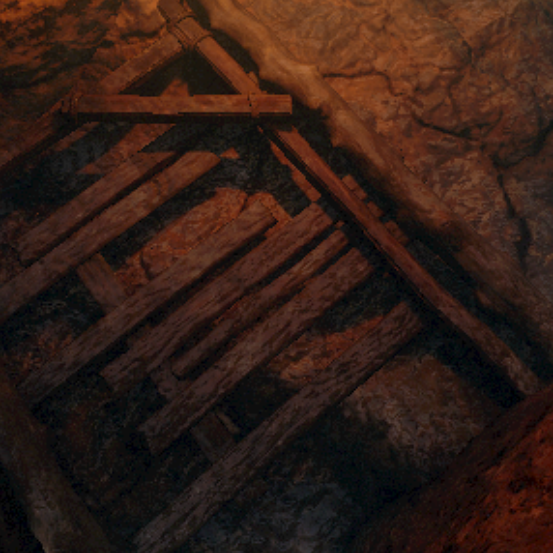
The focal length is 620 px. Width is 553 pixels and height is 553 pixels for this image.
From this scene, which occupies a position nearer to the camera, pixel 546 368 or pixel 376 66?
pixel 546 368

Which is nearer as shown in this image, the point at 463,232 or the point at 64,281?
the point at 463,232

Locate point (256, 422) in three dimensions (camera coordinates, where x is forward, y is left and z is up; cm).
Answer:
(524, 20, -110)

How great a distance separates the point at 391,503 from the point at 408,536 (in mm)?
847

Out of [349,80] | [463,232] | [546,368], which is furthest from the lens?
[349,80]

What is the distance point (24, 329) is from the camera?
16.9 feet

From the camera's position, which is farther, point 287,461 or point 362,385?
point 287,461

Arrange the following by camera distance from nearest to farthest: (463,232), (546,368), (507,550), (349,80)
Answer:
1. (507,550)
2. (463,232)
3. (546,368)
4. (349,80)

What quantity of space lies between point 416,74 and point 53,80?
348cm

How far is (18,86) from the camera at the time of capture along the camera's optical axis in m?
5.09

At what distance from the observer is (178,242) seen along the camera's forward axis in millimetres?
5230

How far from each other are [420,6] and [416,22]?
223 mm

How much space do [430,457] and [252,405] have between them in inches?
52.5

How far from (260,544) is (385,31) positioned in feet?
15.1

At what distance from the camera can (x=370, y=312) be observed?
532cm

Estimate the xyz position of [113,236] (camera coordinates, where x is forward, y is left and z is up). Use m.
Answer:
(4.99, 1.36, 0.34)

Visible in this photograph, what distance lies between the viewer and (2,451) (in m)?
4.31

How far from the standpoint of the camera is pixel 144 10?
5254mm

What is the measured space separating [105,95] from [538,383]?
388 centimetres

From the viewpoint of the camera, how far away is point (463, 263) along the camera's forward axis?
4.89 metres

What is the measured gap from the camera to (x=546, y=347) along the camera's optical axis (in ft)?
15.7

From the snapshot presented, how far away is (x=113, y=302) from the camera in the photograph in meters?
4.94

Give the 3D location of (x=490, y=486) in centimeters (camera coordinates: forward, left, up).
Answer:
(365, -107, -103)
